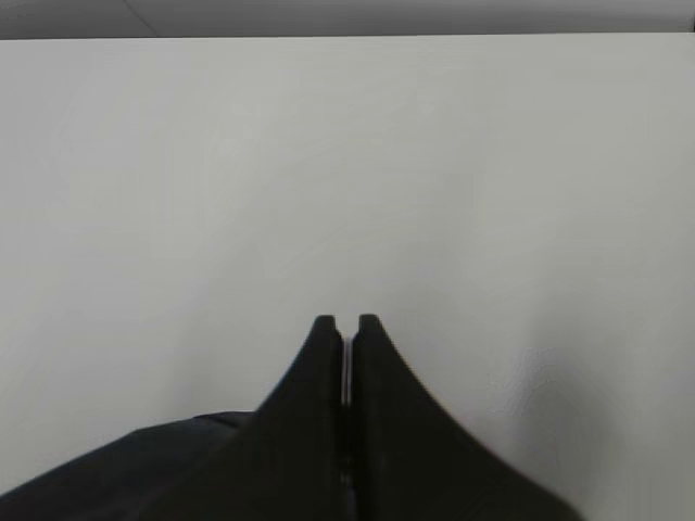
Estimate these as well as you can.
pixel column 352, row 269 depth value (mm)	265
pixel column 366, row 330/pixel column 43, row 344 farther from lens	pixel column 43, row 344
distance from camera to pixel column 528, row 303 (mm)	227
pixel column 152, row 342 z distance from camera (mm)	295
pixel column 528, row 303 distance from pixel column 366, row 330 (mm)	139
